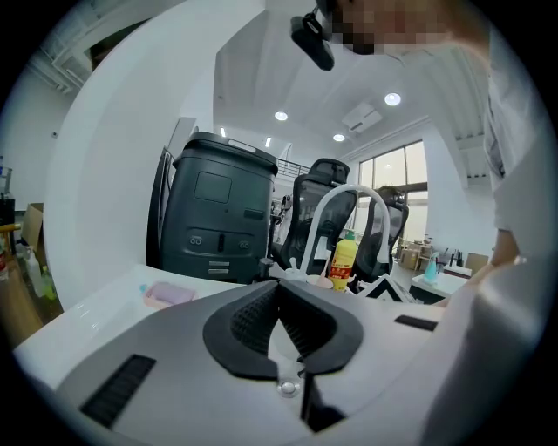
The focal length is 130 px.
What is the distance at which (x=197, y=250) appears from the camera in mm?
530

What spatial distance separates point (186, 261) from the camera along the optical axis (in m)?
0.51

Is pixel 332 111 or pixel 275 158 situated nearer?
pixel 275 158

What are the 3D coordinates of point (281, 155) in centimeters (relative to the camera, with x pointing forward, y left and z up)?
(584.9, -13.7, 311.8)

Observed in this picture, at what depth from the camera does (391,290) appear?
137 millimetres

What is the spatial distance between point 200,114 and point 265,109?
12.395ft

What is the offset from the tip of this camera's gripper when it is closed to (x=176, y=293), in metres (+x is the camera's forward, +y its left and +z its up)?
(0.118, 0.235, -0.110)

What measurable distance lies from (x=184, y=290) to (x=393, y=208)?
1.36 meters

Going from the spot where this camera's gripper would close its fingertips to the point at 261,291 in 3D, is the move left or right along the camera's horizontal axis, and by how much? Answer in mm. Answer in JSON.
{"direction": "left", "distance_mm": 20}

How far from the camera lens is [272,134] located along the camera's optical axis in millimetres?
5385

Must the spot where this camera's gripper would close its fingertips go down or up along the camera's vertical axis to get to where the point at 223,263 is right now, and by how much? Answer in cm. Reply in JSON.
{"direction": "down", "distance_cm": 15.2}

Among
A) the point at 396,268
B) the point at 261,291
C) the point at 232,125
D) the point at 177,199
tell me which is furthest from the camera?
the point at 232,125

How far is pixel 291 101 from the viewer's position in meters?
3.80

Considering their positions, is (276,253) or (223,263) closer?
(223,263)

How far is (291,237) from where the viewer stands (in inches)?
35.25

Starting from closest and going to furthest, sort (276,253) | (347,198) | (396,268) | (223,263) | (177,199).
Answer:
(177,199) → (223,263) → (347,198) → (276,253) → (396,268)

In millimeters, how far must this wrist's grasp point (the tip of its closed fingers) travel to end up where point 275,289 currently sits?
15

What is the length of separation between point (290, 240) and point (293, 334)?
816 millimetres

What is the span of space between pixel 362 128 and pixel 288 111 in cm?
302.4

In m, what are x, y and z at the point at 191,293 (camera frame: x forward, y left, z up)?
(0.247, 0.200, -0.168)

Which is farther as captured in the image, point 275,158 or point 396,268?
point 396,268

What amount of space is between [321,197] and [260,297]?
2.647ft

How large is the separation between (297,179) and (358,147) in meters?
6.14

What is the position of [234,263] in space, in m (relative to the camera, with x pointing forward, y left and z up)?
(0.620, 0.216, -0.212)

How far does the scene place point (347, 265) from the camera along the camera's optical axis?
32.3 cm

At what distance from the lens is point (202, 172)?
51.9cm

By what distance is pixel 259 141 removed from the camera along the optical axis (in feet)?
18.05
